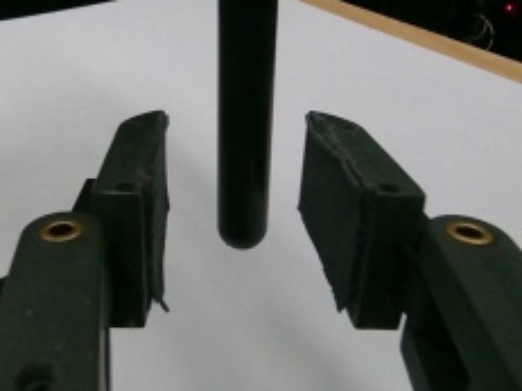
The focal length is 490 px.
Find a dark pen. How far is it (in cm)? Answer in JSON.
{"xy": [245, 109], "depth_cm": 10.2}
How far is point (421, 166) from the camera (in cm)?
28.8
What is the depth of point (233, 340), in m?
0.19
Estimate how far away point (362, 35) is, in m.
0.46
